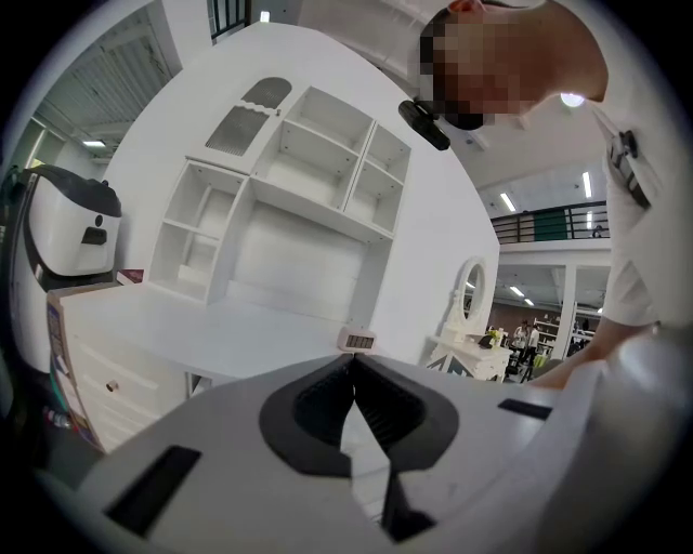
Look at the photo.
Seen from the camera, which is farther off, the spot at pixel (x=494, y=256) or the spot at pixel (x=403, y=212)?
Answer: the spot at pixel (x=494, y=256)
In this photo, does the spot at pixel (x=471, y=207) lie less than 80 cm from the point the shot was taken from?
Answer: no
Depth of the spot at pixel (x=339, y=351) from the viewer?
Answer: 51.7 cm
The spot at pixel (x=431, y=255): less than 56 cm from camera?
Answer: no
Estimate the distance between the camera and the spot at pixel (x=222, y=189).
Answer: 62.4 cm
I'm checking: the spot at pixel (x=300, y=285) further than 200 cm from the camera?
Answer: no
